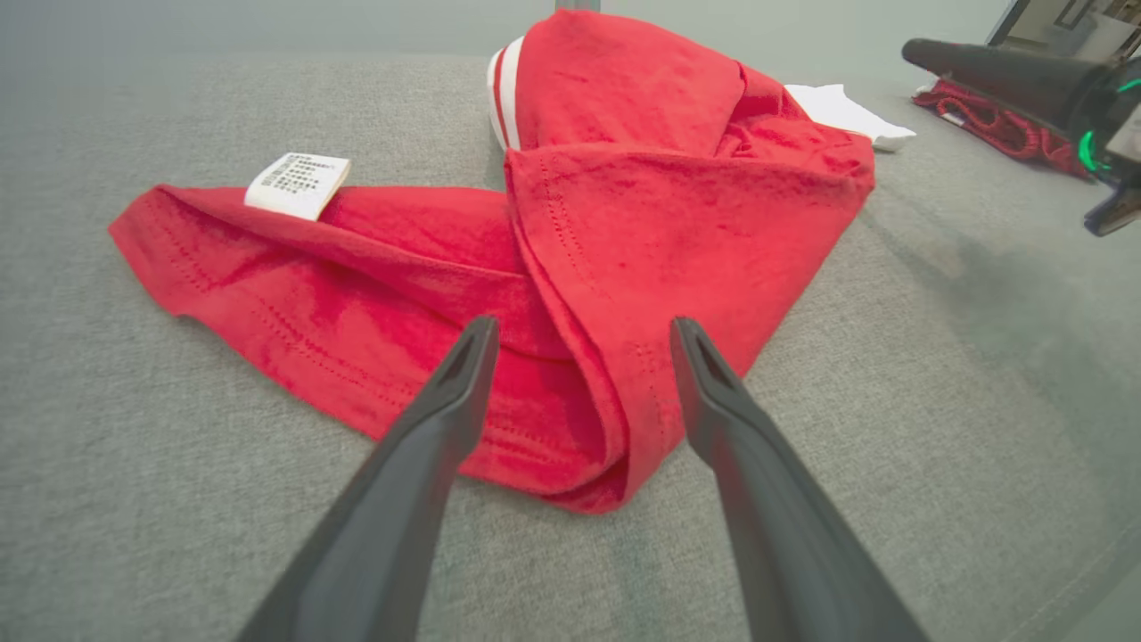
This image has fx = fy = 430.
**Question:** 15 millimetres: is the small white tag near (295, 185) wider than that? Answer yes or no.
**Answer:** Yes.

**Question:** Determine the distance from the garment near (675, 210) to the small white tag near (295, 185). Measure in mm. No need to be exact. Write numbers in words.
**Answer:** One hundred forty-three millimetres.

